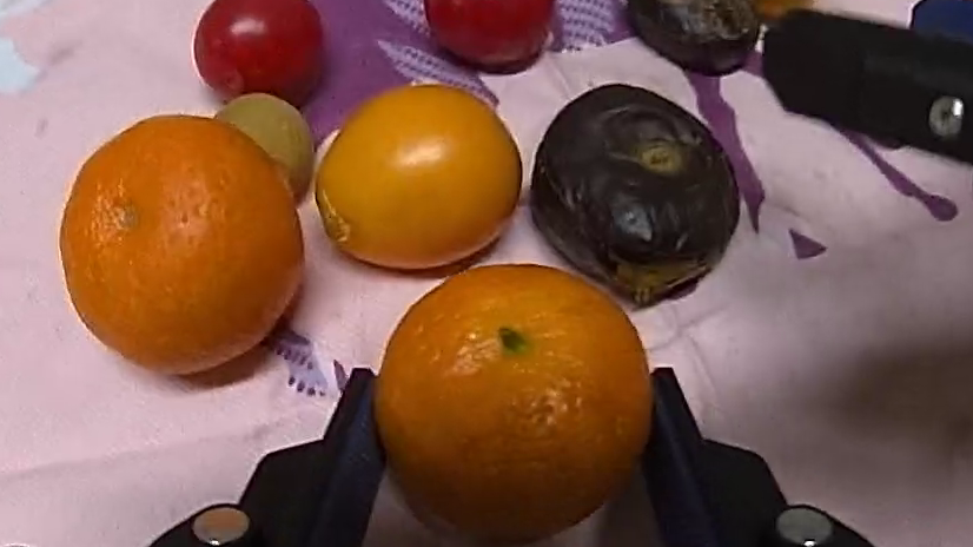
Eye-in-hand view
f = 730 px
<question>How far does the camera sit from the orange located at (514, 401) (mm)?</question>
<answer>97 mm</answer>
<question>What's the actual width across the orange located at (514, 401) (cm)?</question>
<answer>4.1 cm</answer>
